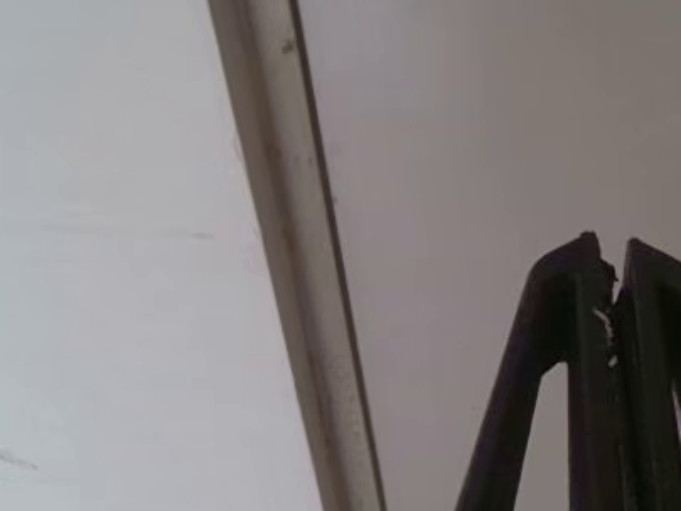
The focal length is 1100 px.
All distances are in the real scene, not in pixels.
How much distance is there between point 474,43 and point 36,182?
258 millimetres

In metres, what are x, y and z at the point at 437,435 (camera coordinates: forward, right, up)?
(0.748, 0.068, -0.123)

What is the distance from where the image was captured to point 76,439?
30.81 inches

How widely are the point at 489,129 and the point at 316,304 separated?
0.175 meters

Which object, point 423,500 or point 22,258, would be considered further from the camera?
point 423,500

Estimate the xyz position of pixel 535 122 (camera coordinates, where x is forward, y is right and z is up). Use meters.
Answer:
(0.580, 0.104, 0.070)

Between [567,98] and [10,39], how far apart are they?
0.281m

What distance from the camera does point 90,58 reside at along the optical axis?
0.586 meters

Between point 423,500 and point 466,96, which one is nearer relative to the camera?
point 466,96

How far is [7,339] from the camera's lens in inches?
28.91

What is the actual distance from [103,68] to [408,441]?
0.325 m

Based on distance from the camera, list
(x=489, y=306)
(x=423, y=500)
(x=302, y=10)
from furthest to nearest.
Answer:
1. (x=423, y=500)
2. (x=489, y=306)
3. (x=302, y=10)

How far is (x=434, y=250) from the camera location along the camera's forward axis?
0.651 m

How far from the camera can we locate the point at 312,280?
689mm

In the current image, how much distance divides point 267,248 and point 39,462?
282 mm

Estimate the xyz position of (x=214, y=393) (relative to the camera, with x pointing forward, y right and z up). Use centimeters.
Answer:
(72.2, -7.7, -8.9)

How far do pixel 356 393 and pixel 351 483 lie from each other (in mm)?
92

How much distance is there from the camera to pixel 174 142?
60.6 centimetres

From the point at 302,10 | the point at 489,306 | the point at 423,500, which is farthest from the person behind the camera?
the point at 423,500

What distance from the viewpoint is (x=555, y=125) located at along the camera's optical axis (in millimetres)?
579

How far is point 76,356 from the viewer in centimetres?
73.0

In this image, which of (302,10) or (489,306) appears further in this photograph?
(489,306)

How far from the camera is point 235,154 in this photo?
1.972ft
